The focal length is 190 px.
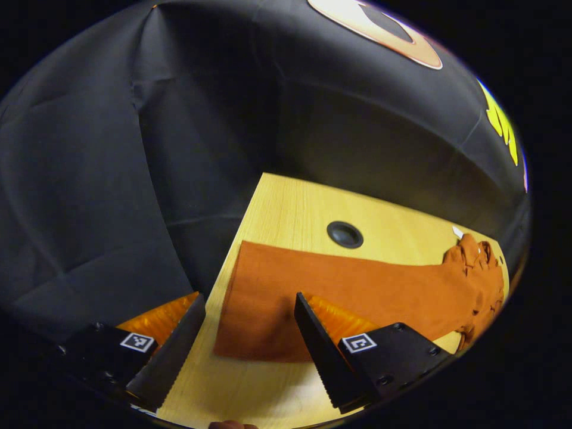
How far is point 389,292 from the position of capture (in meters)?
0.181

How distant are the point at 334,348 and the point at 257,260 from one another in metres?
0.129

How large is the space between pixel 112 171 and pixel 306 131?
1.191ft

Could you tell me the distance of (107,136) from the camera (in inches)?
7.57

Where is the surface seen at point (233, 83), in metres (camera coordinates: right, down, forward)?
(-0.075, -0.249, 0.236)

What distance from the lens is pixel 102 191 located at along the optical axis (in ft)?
0.739

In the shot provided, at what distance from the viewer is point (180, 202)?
376 millimetres

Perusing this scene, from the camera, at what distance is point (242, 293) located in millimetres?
149

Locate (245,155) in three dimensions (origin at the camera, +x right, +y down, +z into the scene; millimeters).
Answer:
(-74, -127, 337)

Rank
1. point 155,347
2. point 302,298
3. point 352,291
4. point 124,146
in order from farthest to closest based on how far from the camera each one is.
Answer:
point 124,146 → point 352,291 → point 302,298 → point 155,347

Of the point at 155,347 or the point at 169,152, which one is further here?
the point at 169,152

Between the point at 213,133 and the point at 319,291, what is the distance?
12.95 inches

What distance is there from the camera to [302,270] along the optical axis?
0.186 m

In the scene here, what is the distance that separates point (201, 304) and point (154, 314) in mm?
42

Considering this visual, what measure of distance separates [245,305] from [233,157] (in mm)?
297

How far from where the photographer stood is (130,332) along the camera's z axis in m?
0.052

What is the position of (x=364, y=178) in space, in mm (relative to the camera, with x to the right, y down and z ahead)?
(160, -81, 354)

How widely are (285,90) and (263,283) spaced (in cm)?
30.9

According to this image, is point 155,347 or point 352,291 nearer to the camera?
point 155,347

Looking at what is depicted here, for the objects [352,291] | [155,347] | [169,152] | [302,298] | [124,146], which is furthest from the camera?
[169,152]

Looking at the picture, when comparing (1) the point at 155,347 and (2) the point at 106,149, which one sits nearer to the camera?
(1) the point at 155,347

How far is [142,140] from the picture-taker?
0.899 ft

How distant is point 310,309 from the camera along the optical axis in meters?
0.113
